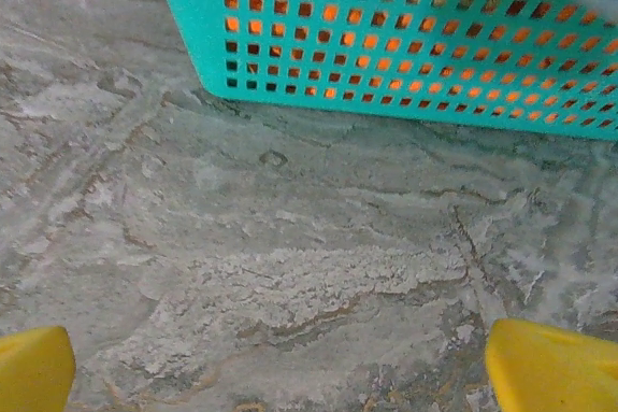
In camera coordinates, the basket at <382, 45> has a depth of 19.3 cm.
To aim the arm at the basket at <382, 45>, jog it 4.9 cm to the right and 4.8 cm up.
